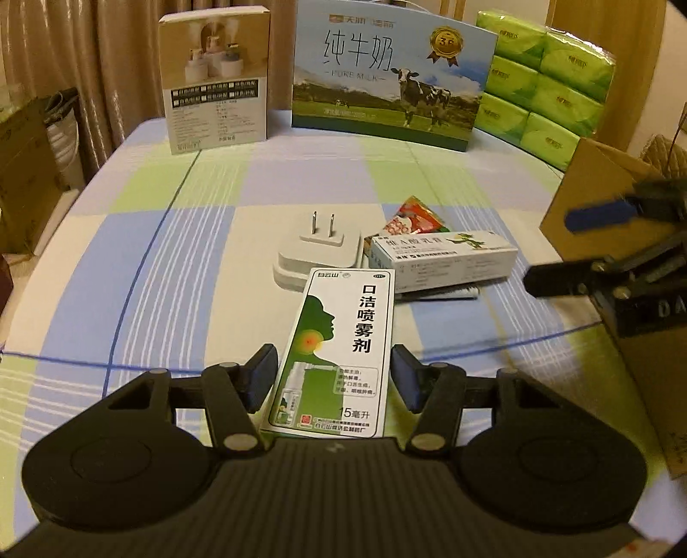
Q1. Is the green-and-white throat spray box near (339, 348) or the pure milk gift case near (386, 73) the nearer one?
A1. the green-and-white throat spray box

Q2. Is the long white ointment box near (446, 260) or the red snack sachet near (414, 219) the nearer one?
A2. the long white ointment box

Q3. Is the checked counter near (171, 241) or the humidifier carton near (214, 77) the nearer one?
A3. the checked counter

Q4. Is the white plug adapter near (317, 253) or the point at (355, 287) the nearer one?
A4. the point at (355, 287)

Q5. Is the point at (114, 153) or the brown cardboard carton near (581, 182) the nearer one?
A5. the brown cardboard carton near (581, 182)

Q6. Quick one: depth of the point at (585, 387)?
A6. approx. 19.0 cm

